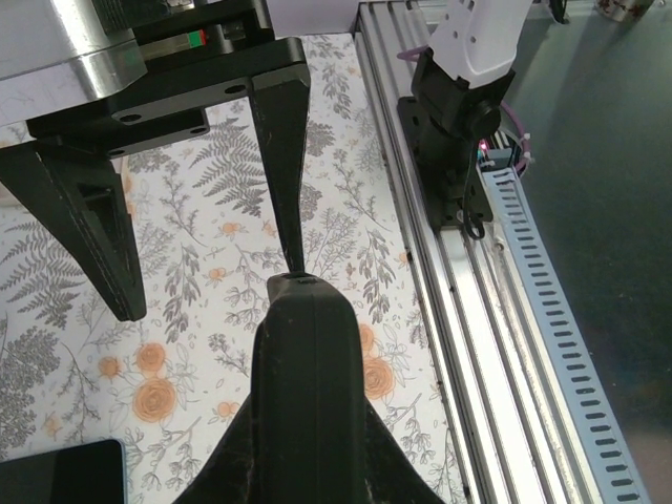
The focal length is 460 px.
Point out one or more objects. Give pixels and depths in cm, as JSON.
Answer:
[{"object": "flat black glossy slab", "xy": [35, 478], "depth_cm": 35.7}, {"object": "aluminium rail", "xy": [460, 315], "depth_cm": 47.5}, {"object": "case", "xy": [310, 368], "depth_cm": 6.2}]

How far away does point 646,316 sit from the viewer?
19.11 inches

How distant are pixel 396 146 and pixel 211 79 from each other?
0.44 metres

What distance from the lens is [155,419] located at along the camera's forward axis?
39.6 centimetres

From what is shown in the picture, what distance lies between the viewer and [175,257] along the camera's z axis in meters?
0.47

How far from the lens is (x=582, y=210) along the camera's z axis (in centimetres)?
54.6

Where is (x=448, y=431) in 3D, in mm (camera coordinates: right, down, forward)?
(101, 161, 418)

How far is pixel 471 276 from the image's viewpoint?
1.618 ft

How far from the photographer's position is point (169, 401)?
405mm

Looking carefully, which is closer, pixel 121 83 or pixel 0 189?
pixel 121 83

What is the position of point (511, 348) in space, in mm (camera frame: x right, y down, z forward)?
(170, 94, 458)

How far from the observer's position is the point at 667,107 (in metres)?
0.64

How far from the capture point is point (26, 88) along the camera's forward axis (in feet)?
0.30

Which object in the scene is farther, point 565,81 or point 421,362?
point 565,81

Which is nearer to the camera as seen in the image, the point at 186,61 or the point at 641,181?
the point at 186,61

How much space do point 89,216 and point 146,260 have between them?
0.33 meters

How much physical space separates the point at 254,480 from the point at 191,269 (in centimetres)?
43.2

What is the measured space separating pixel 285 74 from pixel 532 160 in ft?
1.64
